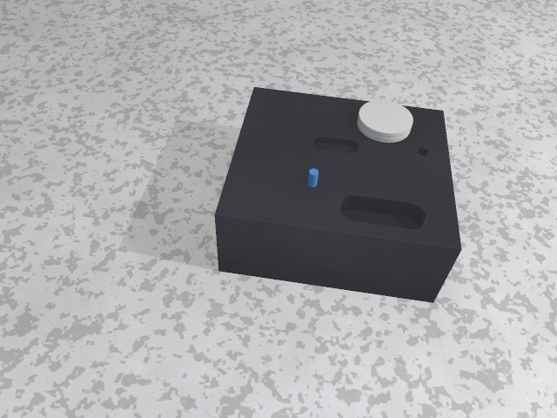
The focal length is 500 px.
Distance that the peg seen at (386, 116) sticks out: 0.6cm
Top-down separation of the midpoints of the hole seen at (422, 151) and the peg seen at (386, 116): 2.8cm
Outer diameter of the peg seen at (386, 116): 3.0cm
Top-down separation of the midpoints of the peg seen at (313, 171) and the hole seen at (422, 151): 6.7cm
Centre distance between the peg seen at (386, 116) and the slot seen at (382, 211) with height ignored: 6.6cm
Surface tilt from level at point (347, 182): 0 deg
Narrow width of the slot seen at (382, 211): 1.7cm
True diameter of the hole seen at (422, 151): 0.6cm
